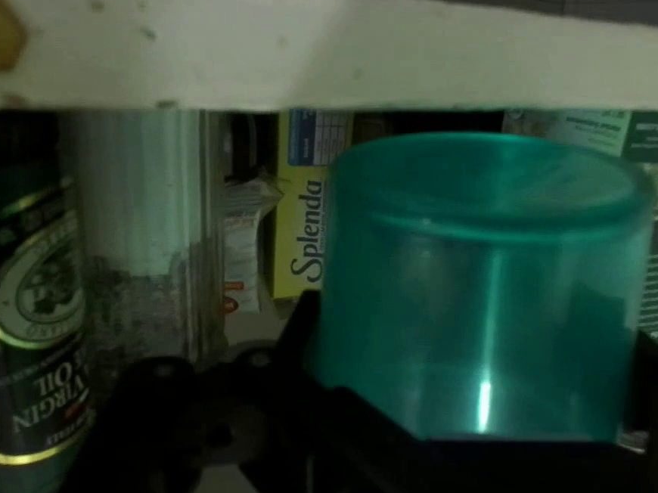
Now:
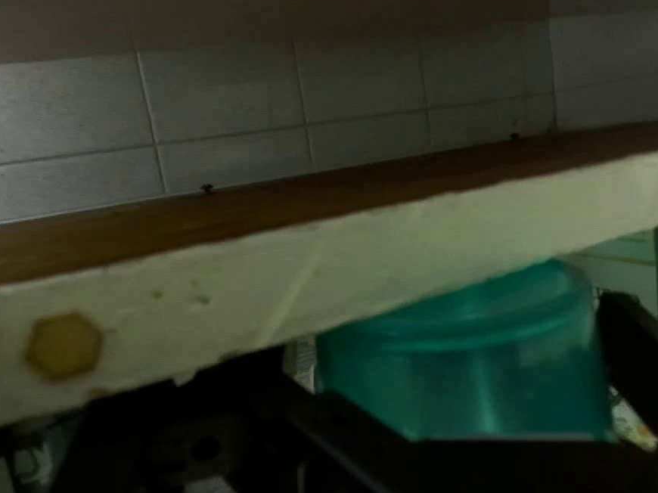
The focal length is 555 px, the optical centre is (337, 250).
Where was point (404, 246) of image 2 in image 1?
[379, 42]
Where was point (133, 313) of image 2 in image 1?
[65, 19]
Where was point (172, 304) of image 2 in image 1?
[112, 23]
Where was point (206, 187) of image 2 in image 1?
hidden
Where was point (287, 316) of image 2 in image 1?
[239, 79]
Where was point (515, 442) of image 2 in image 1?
on the gripper
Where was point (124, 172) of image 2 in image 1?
out of view
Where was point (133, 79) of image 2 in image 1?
out of view
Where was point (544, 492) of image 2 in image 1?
on the gripper
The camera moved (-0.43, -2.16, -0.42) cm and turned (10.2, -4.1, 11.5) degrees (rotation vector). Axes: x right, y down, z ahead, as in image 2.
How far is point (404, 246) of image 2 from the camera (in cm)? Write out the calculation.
Match in image 1: (379, 42)
Lens distortion: small
Without the rotation = (379, 42) rotated by (-10.2, 4.1, -11.5) degrees = (385, 140)
Parallax in y = 140 - 246 = -106 px
Pixels from centre = 140 - 250 = -110 px
Depth = (focal length * move down - pixels from centre * move ahead) / parallax = (555 * (-2.16) - (-110) * (-0.42)) / (-106) = (-1198.8 - 46.2) / (-106) = -1245 / (-106) = 11.7 cm
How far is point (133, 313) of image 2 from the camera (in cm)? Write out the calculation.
Match in image 1: (65, 19)
Lens distortion: small
Without the rotation = (65, 19) rotated by (-10.2, 4.1, -11.5) degrees = (96, 182)
Parallax in y = 182 - 313 = -131 px
Pixels from centre = 182 - 250 = -68 px
Depth = (focal length * move down - pixels from centre * move ahead) / parallax = (555 * (-2.16) - (-68) * (-0.42)) / (-131) = (-1198.8 - 28.56) / (-131) = -1227.36 / (-131) = 9.4 cm
